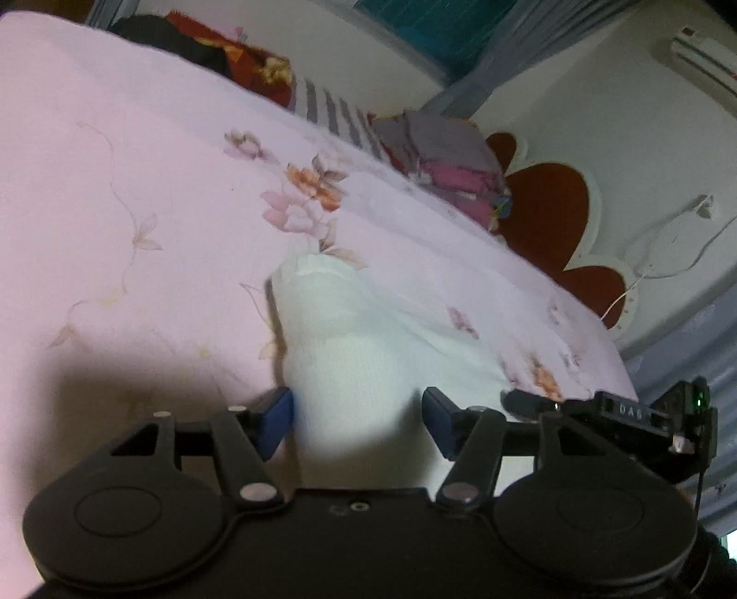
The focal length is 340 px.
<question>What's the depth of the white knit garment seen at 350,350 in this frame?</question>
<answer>Close to 15.1 cm.</answer>
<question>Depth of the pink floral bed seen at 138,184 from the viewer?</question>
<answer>The depth is 15.3 cm.</answer>
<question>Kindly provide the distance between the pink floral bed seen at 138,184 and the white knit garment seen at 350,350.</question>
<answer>Somewhere around 15.0 cm.</answer>
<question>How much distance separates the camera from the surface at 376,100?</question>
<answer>That's 155.2 cm.</answer>
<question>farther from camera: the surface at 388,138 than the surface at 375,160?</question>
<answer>Yes</answer>
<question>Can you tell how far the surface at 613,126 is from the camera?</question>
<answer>It's about 118.7 cm away.</answer>
